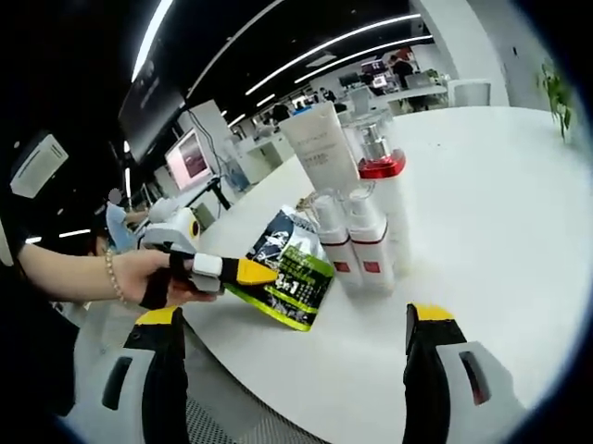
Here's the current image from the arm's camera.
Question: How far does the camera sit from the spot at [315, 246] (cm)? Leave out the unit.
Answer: 25.6

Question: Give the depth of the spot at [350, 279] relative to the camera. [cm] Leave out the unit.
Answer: 18.6

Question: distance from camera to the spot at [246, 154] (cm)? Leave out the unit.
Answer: 351.6

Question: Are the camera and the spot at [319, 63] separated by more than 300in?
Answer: No.

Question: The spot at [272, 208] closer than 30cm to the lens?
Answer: No.

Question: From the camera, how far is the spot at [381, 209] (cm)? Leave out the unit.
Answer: 15.1

